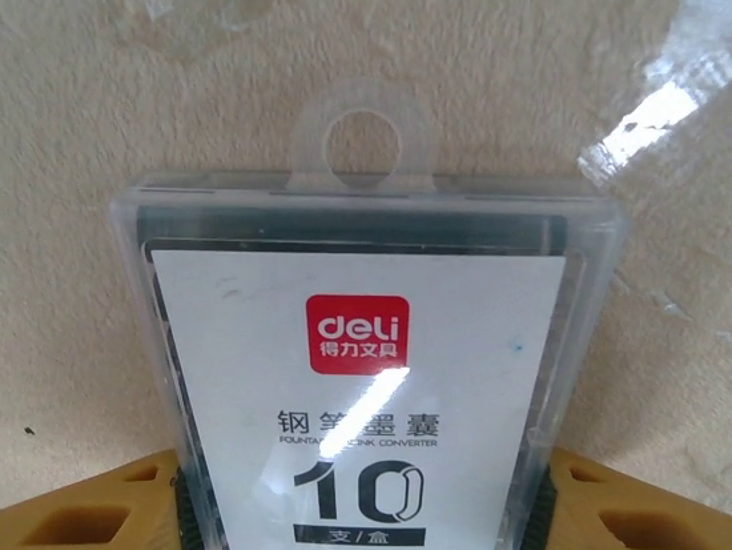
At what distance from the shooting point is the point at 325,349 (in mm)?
65

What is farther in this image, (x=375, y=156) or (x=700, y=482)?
(x=700, y=482)

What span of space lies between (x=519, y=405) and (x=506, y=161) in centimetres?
3.2

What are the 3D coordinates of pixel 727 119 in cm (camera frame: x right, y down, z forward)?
(4.0, -1.7, 5.8)

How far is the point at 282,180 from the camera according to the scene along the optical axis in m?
0.063

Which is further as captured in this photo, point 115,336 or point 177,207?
point 115,336

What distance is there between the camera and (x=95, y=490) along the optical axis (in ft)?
0.244

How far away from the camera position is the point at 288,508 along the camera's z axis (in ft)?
0.262

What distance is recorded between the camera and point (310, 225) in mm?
58

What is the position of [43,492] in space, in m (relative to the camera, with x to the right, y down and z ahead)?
(-0.064, 0.043, 0.101)

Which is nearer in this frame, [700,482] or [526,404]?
[526,404]

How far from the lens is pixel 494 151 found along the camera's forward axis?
61 millimetres

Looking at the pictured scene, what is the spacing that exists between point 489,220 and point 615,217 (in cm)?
1.5

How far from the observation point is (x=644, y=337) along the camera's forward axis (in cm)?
7.5

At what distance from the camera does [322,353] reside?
6.5 centimetres

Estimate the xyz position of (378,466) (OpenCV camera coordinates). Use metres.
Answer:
(0.002, 0.028, 0.075)

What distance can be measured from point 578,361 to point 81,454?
0.087m

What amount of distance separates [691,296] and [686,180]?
0.70 inches

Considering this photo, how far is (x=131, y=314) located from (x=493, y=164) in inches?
2.16

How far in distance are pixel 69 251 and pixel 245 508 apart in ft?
0.151

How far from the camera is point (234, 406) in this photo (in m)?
0.071
